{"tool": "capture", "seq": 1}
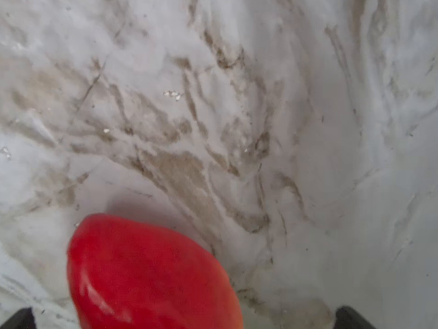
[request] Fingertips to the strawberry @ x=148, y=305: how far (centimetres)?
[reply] 1.2
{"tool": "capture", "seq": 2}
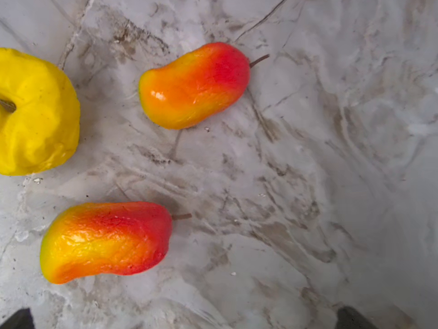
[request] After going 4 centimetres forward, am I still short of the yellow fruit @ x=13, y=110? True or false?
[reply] True
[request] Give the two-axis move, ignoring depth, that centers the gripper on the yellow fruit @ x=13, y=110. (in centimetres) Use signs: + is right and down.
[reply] [-8.8, -3.3]
